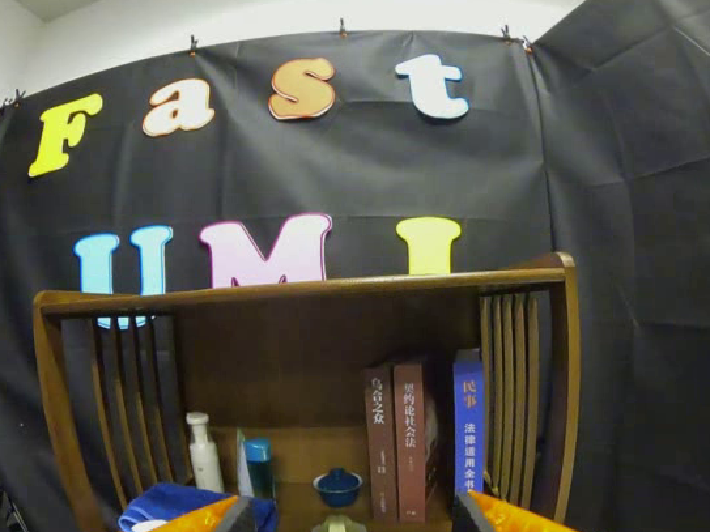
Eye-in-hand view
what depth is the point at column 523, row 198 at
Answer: 43.3 inches
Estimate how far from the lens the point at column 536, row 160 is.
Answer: 44.6 inches
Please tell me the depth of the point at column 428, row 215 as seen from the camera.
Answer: 42.6 inches
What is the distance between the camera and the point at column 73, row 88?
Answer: 47.0 inches
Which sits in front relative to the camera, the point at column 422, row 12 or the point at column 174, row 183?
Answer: The point at column 174, row 183
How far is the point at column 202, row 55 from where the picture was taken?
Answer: 48.0 inches
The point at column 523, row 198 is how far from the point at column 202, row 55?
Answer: 44.9 inches
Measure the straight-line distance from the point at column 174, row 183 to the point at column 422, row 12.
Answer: 43.0 inches
